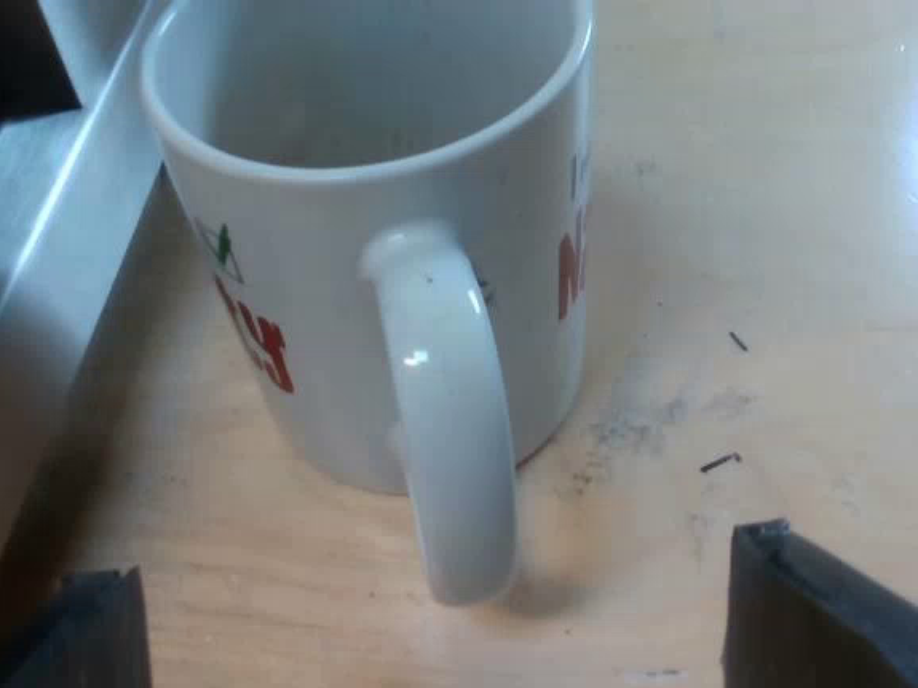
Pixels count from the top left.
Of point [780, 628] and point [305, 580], point [780, 628] is higher.
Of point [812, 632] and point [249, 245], point [249, 245] is lower.
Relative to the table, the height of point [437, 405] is 73 millimeters.
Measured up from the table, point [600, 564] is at 0 millimeters.
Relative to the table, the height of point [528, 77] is 71 millimeters.
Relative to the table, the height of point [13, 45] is 70 millimeters.
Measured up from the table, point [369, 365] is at 48 millimeters.
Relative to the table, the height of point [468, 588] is 35 millimeters.
